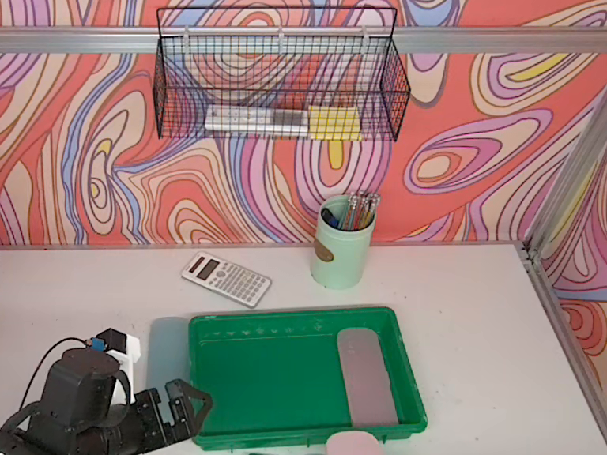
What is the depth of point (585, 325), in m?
1.113
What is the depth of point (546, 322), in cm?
110.6
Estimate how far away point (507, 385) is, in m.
1.024
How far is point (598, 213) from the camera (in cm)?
106.2
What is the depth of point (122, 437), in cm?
61.1
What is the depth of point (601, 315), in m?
1.055
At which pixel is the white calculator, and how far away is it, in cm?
(225, 279), 115.8 cm
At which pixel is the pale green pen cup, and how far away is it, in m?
(341, 257), 1.098 m
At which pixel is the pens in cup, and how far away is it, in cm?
(357, 213), 107.1 cm
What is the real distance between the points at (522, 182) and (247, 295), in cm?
59.4
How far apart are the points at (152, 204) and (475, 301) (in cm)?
67.4
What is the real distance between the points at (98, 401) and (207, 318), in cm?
48.9
